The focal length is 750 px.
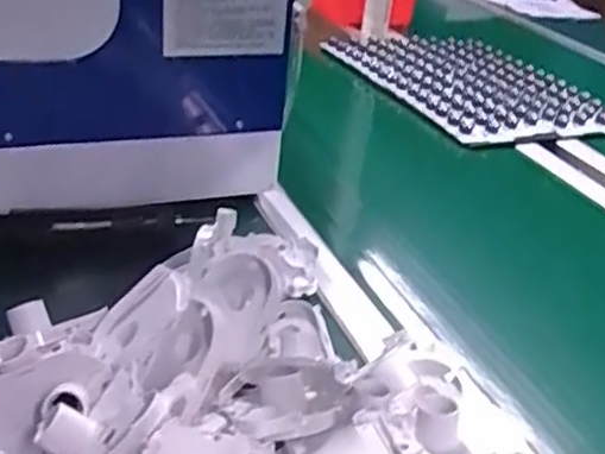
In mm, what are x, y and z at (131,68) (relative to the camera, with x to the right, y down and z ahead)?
(-155, -144, 679)

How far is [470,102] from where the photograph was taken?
3.661ft

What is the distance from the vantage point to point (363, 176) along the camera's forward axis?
1474 millimetres

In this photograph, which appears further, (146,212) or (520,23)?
(520,23)

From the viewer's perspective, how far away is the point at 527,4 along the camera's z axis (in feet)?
5.722

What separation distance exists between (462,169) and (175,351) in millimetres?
695

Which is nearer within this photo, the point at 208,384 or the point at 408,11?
the point at 208,384

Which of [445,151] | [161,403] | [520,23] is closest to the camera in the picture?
[161,403]

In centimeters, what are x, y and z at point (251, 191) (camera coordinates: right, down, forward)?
(-5.5, -3.8, 80.6)

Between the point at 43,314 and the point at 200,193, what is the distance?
24.3 cm

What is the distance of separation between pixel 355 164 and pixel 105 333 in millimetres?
1001

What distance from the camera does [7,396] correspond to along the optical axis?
0.486 meters

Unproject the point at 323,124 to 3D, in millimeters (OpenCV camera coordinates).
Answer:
(40, -193, 1408)

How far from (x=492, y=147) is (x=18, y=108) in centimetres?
63.6

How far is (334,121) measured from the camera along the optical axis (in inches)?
55.36

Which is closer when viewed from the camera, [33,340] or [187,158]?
[33,340]

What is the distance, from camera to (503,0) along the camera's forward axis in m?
1.776

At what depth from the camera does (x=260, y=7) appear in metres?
0.696

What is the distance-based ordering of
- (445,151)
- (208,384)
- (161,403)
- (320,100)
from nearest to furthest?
(161,403) → (208,384) → (445,151) → (320,100)

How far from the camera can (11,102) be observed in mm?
701

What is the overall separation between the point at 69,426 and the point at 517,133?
2.638ft

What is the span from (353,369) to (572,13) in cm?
146.5

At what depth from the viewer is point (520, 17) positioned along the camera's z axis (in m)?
1.737
